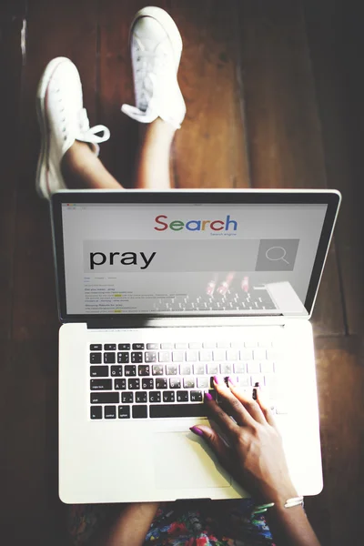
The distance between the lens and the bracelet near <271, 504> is 41 inches.
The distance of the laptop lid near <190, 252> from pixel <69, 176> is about 15 inches.
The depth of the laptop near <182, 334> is 43 inches.
